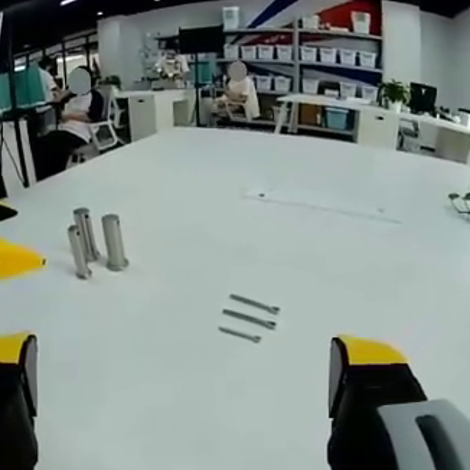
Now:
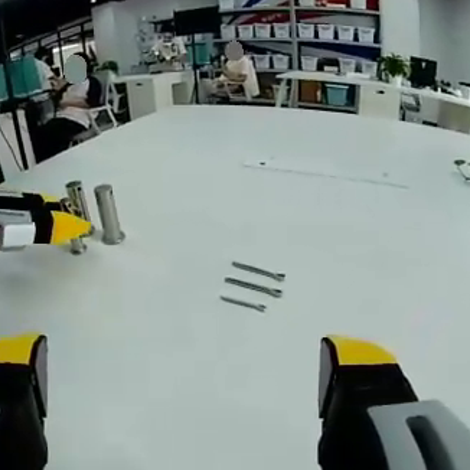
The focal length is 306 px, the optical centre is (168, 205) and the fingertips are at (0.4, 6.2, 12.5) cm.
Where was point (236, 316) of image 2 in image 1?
[231, 346]
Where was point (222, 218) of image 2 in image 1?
[221, 249]
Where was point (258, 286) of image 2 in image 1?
[254, 318]
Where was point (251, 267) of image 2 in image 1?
[248, 300]
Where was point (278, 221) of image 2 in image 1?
[275, 254]
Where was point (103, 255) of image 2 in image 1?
[107, 281]
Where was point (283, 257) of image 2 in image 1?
[279, 289]
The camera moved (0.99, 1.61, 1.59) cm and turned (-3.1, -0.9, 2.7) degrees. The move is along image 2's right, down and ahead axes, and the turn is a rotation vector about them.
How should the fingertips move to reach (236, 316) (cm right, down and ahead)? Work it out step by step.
In image 1: (231, 346)
Lens distortion: too large to triangulate
Depth by eye ≈ 22.5 cm
Right of the camera ≈ 5.3 cm
Down from the camera ≈ 8.7 cm
From the fingertips = (right, down, depth) - fingertips = (5.3, 8.7, 22.5) - (0.4, 6.2, 12.5) = (4.9, 2.5, 10.0) cm
Between the fingers? no
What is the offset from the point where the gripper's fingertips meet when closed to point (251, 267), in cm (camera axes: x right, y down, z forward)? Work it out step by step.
In image 1: (248, 300)
Lens distortion: too large to triangulate
Depth by eye ≈ 27.3 cm
Right of the camera ≈ 7.7 cm
Down from the camera ≈ 5.7 cm
From the fingertips = (right, down, depth) - fingertips = (7.7, 5.7, 27.3) - (0.4, 6.2, 12.5) = (7.3, -0.5, 14.8) cm
Between the fingers? no
